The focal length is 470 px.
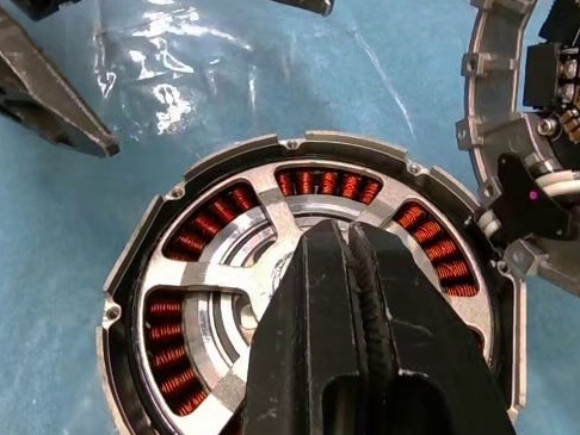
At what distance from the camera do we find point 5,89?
0.331 feet

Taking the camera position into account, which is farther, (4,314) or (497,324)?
(4,314)

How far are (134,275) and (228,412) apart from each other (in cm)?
3.8

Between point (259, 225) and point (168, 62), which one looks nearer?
point (259, 225)

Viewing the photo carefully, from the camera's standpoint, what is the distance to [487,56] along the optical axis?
111mm

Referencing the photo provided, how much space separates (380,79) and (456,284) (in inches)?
4.18

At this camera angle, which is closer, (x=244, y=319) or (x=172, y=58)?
(x=244, y=319)

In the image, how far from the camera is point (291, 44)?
0.20m

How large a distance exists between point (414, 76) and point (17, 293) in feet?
0.54

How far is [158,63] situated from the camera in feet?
0.64

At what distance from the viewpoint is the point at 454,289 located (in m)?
0.11

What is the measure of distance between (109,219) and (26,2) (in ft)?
0.23

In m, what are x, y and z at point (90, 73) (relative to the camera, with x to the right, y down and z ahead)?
(-0.084, -0.061, 0.193)

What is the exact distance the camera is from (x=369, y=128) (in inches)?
6.88

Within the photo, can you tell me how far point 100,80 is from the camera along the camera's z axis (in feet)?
0.63

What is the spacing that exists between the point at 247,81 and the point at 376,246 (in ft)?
0.40

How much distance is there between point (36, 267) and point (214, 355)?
75 millimetres

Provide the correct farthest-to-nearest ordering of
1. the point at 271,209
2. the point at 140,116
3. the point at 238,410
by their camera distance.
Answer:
the point at 140,116
the point at 271,209
the point at 238,410

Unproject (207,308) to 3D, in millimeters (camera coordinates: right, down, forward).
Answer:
(-19, 21, 110)

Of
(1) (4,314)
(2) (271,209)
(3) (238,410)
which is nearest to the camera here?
(3) (238,410)

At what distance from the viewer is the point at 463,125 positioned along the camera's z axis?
0.386 ft

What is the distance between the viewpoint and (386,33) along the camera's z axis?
205 mm

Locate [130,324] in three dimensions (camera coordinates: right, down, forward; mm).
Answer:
(-35, 24, 106)
